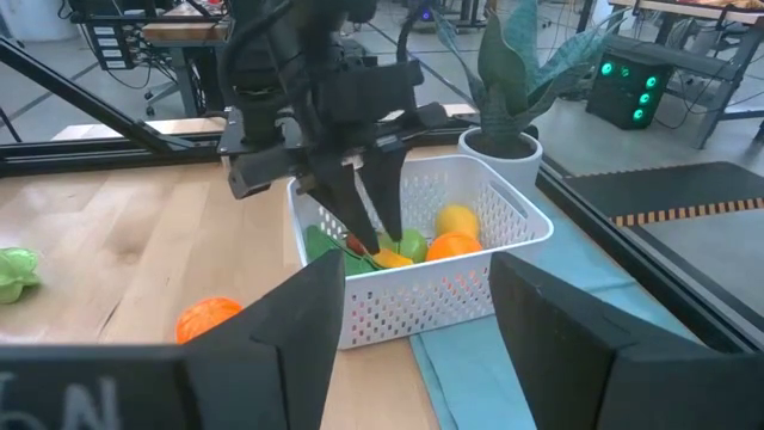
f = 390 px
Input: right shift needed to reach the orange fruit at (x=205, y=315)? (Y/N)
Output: N
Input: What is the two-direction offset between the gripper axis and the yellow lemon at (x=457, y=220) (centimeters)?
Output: It's 6.5 centimeters to the right and 8.7 centimeters down.
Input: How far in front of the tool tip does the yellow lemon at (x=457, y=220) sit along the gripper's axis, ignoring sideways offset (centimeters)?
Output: 26.1 centimeters more.
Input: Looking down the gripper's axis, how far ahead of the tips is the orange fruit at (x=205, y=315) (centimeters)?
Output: Estimated 14.5 centimeters.
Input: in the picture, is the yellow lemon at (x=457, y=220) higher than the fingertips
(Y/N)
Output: Y.
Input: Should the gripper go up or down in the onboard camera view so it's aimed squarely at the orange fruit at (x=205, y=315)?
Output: Direction: down.
